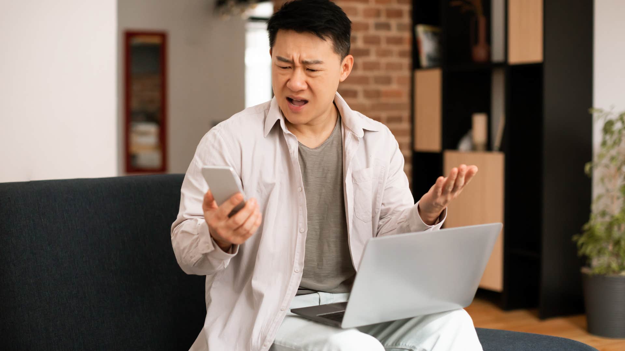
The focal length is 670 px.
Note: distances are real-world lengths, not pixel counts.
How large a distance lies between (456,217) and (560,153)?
78 cm

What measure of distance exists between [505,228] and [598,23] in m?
1.26

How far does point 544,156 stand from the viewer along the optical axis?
3562 millimetres

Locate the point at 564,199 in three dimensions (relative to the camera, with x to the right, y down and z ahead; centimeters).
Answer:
(139, 13, 366)

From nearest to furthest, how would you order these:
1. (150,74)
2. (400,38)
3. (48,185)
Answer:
(48,185)
(400,38)
(150,74)

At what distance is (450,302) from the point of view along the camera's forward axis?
5.22 ft

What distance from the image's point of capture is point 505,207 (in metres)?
3.84

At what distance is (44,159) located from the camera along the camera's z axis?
2.15m

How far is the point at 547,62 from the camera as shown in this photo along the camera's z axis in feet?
11.6

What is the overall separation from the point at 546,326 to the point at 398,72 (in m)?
1.84

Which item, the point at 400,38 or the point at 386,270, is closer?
the point at 386,270

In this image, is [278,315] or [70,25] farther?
[70,25]

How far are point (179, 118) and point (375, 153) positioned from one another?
209 inches

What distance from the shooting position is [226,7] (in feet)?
22.4

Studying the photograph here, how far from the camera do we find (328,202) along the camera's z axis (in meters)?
1.79

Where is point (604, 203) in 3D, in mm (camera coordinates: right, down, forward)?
(1631, 159, 3715)

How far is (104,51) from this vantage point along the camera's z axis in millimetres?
2236

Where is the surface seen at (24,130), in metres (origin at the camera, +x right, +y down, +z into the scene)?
(-0.91, -0.14, 2.10)

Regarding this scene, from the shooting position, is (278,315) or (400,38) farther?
(400,38)

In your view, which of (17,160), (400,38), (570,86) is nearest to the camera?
(17,160)

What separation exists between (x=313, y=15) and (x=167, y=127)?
5.42 m

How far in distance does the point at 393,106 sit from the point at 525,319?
1.57 m

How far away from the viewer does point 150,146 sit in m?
6.82
